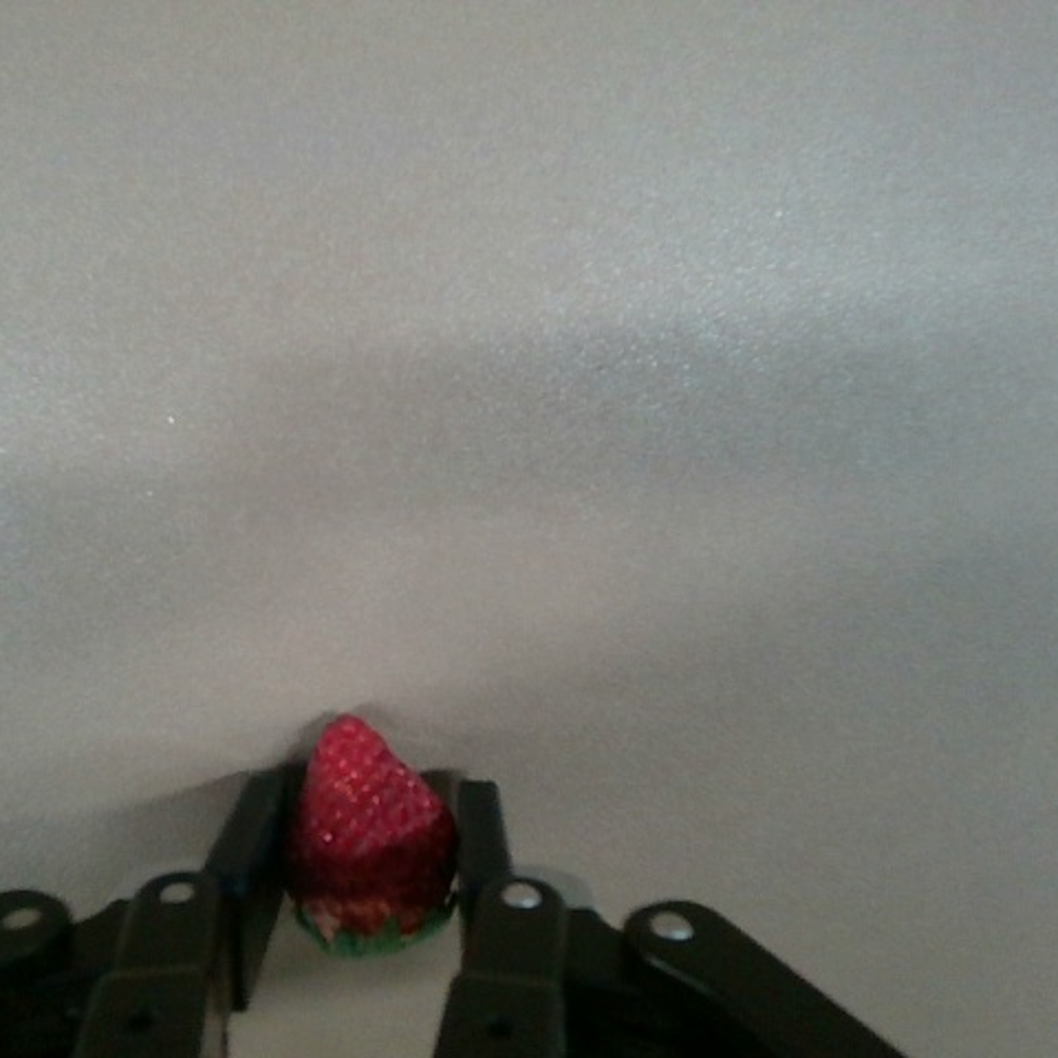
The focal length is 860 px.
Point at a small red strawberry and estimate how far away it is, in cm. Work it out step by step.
Pixel: (369, 849)
Edge pixels: (371, 728), (371, 953)
Apparent size = 953 - 728 = 225 px
Physical size: about 3.6 cm
Depth = focal length * physical size / apparent size = 860 * 3.6 / 225 = 13.8 cm
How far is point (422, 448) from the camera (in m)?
0.153
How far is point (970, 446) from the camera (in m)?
0.167
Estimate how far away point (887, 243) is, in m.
0.159
